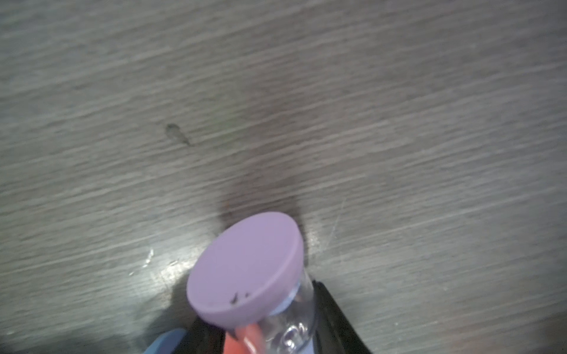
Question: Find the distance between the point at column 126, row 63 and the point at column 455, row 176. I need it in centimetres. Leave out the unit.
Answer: 14.8

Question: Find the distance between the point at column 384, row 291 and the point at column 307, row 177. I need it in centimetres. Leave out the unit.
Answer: 8.1

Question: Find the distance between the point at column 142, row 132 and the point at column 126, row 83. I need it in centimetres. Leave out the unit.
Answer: 1.7

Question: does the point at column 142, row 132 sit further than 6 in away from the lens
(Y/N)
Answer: N

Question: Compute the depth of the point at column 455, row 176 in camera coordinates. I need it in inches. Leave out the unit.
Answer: 3.7

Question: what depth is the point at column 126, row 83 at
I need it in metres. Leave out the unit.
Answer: 0.076

